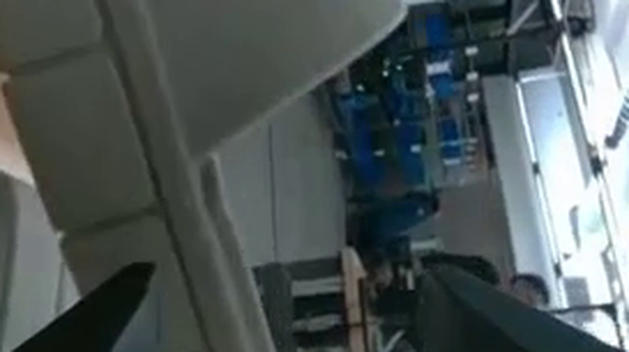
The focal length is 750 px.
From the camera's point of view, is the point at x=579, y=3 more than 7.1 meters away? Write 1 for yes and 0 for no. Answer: 0
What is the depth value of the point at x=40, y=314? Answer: ~0.24 meters
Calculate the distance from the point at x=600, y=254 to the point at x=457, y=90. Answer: ~1.25 meters
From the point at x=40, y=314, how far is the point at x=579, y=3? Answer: ~4.77 meters
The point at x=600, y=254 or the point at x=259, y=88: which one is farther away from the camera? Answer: the point at x=600, y=254
